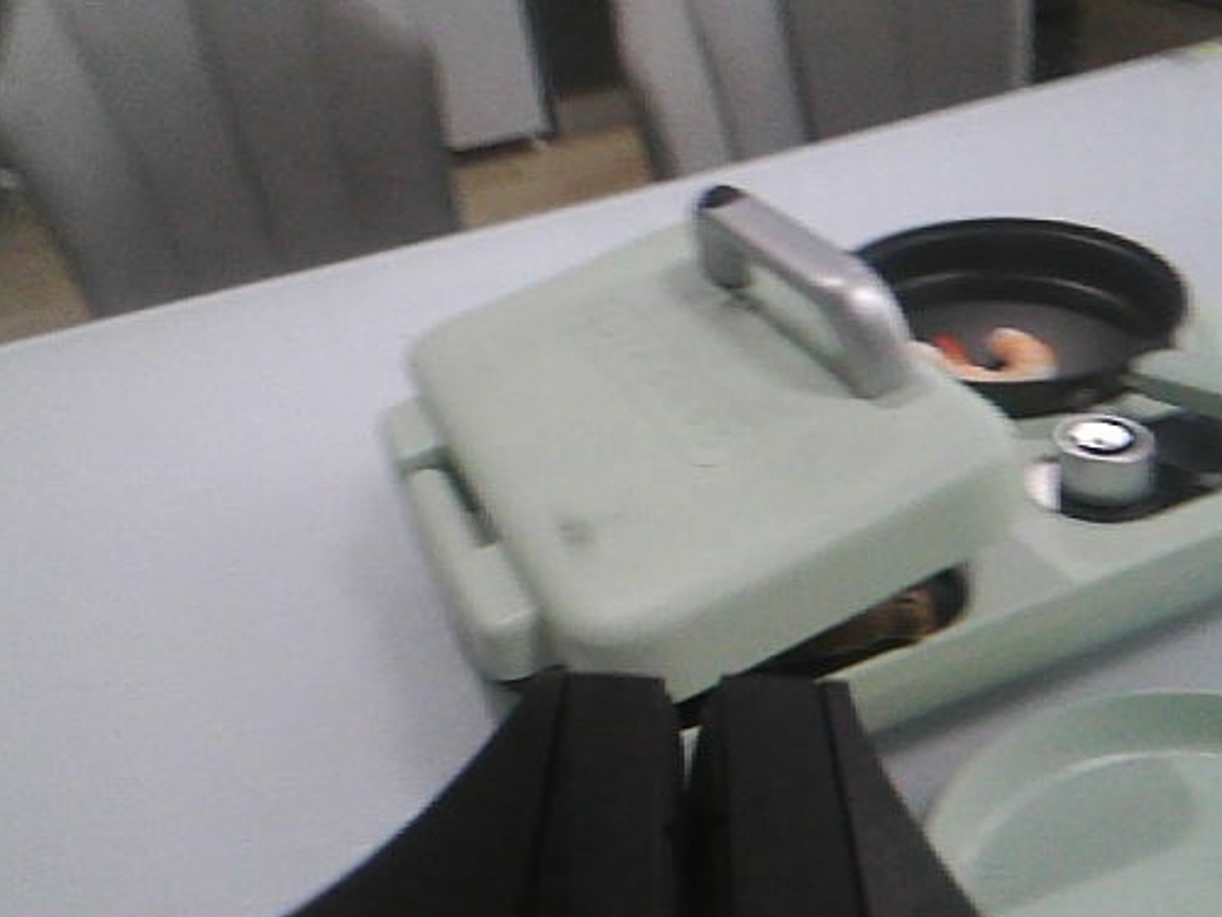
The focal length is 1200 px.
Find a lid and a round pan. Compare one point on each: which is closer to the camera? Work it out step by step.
Lid: at (705, 468), depth: about 39.8 cm
Round pan: at (1074, 287), depth: about 59.1 cm
Depths: 39.8 < 59.1
Closer: lid
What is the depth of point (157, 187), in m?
1.435
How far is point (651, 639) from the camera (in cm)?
35.2
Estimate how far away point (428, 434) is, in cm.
48.7
